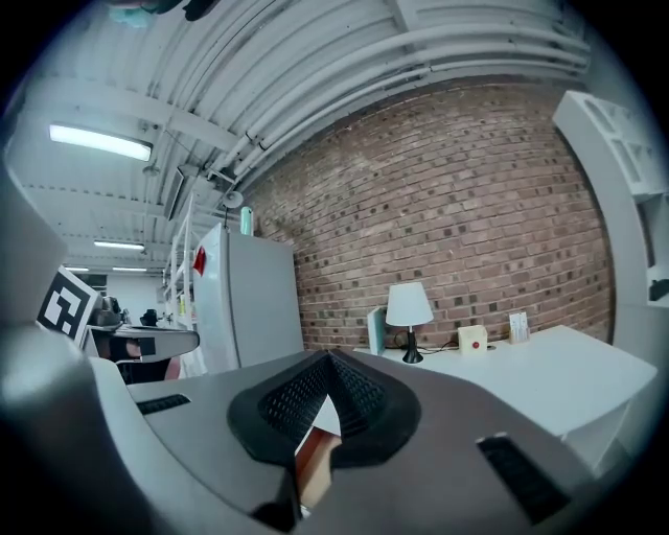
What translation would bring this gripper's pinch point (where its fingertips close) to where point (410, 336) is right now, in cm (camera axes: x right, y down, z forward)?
(35.1, 24.0, 52.6)

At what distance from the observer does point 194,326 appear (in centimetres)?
87.3

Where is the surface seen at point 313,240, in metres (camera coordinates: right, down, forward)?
(-0.140, -0.214, 1.093)

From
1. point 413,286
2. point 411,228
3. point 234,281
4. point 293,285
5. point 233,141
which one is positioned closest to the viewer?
point 413,286

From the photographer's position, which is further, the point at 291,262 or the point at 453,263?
the point at 291,262

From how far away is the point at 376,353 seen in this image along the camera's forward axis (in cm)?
66.2

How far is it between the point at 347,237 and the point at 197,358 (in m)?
1.29

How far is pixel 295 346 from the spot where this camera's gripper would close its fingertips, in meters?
0.98

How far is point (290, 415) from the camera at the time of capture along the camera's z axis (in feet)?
0.20

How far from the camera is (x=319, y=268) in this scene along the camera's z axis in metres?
1.06

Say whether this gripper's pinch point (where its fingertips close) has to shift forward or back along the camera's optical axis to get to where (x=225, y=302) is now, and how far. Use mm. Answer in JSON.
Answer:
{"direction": "forward", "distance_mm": 523}

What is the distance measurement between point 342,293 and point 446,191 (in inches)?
32.48

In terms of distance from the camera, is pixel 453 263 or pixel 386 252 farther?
pixel 386 252

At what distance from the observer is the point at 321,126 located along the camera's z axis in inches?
42.52

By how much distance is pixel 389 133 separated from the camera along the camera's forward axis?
2.677 feet

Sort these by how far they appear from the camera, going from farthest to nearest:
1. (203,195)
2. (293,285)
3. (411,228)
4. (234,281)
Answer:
(203,195) > (293,285) > (411,228) > (234,281)

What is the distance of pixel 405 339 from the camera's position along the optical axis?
0.76 m

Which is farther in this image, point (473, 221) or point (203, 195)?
point (203, 195)

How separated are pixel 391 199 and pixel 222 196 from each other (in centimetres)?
200.2

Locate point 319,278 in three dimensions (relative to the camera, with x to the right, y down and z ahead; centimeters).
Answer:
(-9.1, 4.9, 105.3)

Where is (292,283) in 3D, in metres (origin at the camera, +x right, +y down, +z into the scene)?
(-0.276, 0.085, 1.047)

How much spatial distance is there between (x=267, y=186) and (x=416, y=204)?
1.39 metres

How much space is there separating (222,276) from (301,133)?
4.544ft

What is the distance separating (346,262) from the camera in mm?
956

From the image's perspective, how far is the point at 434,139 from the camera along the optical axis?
68.0cm

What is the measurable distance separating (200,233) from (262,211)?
61.9cm

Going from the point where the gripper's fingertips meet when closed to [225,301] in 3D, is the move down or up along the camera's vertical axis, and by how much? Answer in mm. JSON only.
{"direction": "down", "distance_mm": 84}
